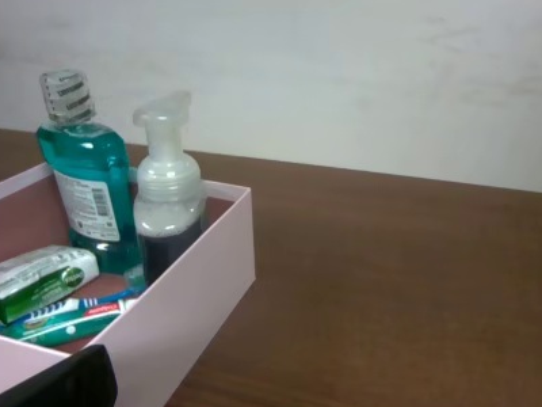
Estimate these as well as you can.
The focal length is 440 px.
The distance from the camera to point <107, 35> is 65.7 cm.
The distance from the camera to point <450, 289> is 37.9 cm.
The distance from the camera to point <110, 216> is 38.2 cm.
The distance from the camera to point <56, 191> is 42.6 cm.
